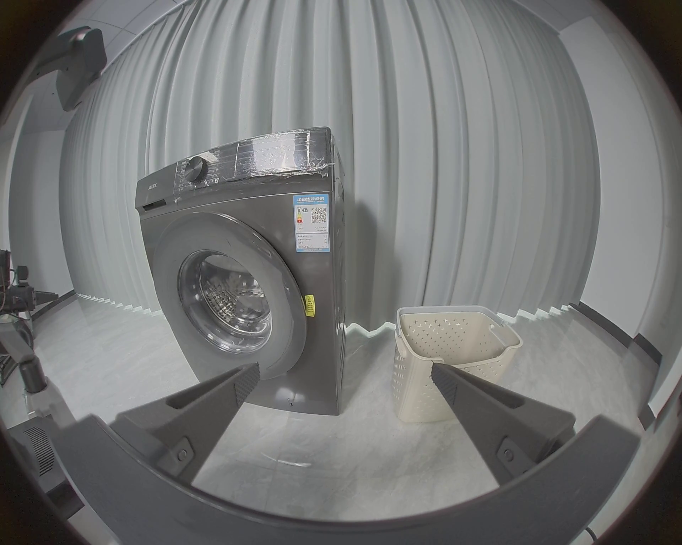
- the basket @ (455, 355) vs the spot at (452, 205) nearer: basket @ (455, 355)
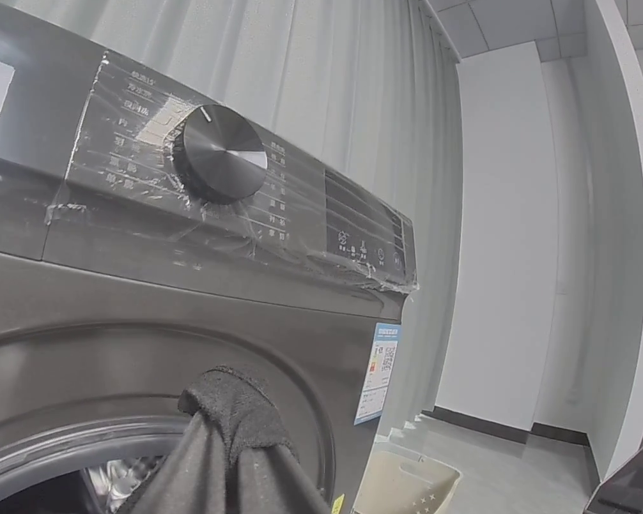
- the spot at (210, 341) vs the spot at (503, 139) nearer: spot at (210, 341)
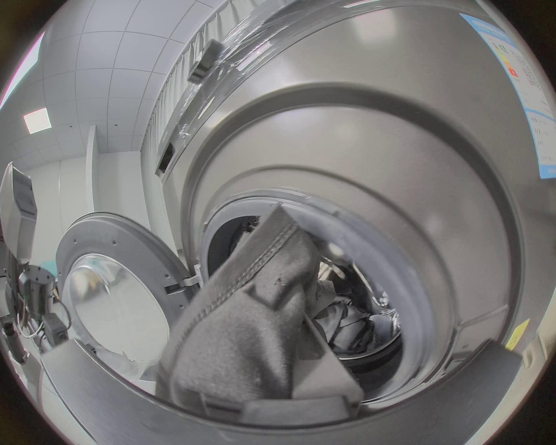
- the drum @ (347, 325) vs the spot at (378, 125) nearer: spot at (378, 125)
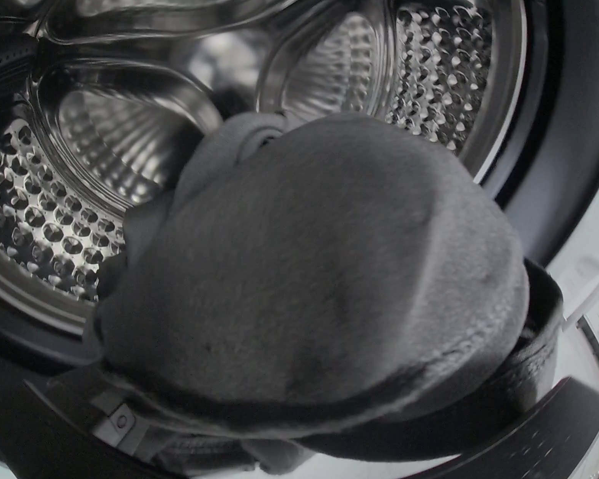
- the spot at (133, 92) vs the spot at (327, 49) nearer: spot at (133, 92)
